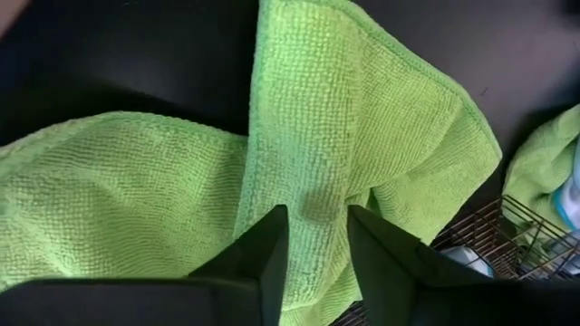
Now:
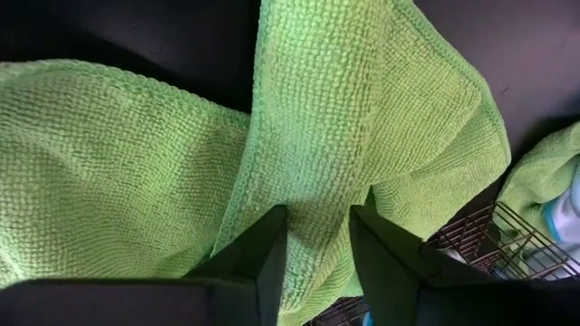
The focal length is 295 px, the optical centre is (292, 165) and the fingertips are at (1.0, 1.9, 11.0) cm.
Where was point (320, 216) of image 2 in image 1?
[324, 219]
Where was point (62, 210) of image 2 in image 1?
[111, 233]
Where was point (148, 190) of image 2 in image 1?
[177, 211]
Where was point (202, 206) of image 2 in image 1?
[224, 221]
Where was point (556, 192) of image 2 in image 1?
[559, 180]
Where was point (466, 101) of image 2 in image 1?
[446, 106]
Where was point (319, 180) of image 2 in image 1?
[320, 186]
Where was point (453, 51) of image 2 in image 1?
[427, 64]
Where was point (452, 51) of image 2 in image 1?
[426, 64]
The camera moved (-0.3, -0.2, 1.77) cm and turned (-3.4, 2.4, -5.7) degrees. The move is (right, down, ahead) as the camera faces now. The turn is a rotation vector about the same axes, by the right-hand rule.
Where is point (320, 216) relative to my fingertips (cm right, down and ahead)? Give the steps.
Same point in image 1: (324, 219)
Lens distortion: small
With the camera's turn undone = (324, 219) rotated by (3.4, -2.4, 5.7) degrees = (307, 203)
Parallax in x = 307 - 320 = -13 px
Pixels from centre = 307 - 292 = 15 px
Depth = (focal length * move right - pixels from centre * move ahead) / parallax = (295 * (-0.3) - 15 * 1.77) / (-13) = (-88.5 - 26.55) / (-13) = -115.05 / (-13) = 8.8 cm
Right of the camera = (x - centre x) * depth / focal length = (320 - 292) * 8.8 / 295 = 0.8 cm
Down from the camera = (y - centre y) * depth / focal length = (216 - 165) * 8.8 / 295 = 1.5 cm
Offset = (right, down, depth) - fingertips = (0.8, 1.5, 8.8) - (1.0, 1.9, 11.0) = (-0.2, -0.4, -2.2) cm
Between the fingers? maybe
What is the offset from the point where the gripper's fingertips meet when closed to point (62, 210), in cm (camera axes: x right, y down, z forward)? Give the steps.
Same point in image 1: (111, 233)
Lens distortion: small
With the camera's turn undone = (111, 233) rotated by (3.4, -2.4, 5.7) degrees = (90, 197)
Parallax in x = 90 - 62 = 28 px
Pixels from centre = 90 - 292 = -202 px
Depth = (focal length * move right - pixels from centre * move ahead) / parallax = (295 * (-0.3) - (-202) * 1.77) / 28 = (-88.5 - (-357.54)) / 28 = 269.04 / 28 = 9.6 cm
Right of the camera = (x - centre x) * depth / focal length = (62 - 292) * 9.6 / 295 = -7.5 cm
Down from the camera = (y - centre y) * depth / focal length = (210 - 165) * 9.6 / 295 = 1.5 cm
Offset = (right, down, depth) - fingertips = (-7.5, 1.5, 9.6) - (1.0, 1.9, 11.0) = (-8.5, -0.4, -1.4) cm
Between the fingers? no
